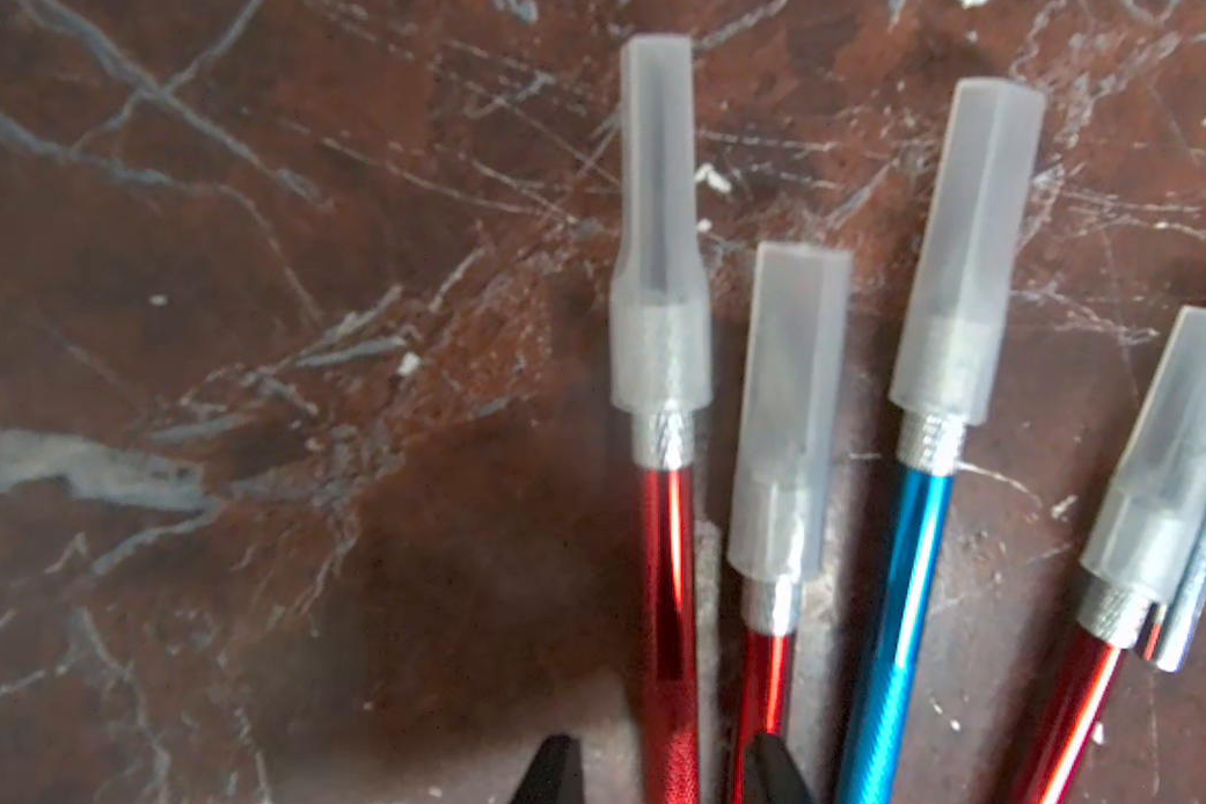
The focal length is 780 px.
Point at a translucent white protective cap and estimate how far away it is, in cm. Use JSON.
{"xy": [962, 285], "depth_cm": 9.8}
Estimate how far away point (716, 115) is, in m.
0.099
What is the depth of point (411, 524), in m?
0.101
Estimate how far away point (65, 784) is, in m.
0.098
